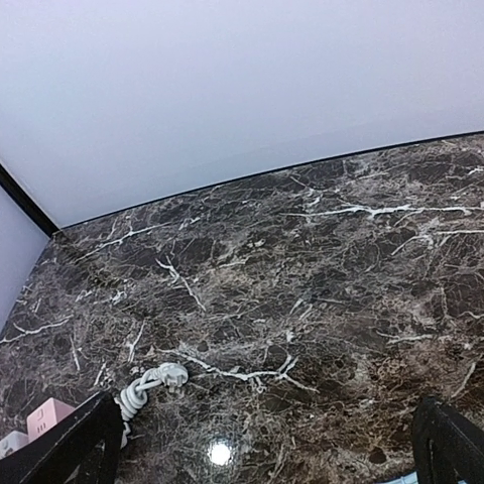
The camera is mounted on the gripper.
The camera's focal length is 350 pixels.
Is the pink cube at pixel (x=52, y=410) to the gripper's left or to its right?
left
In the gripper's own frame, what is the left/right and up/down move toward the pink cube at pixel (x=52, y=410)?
left 0.249 metres / down 0.225 metres
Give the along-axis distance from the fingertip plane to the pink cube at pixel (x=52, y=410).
0.138 metres
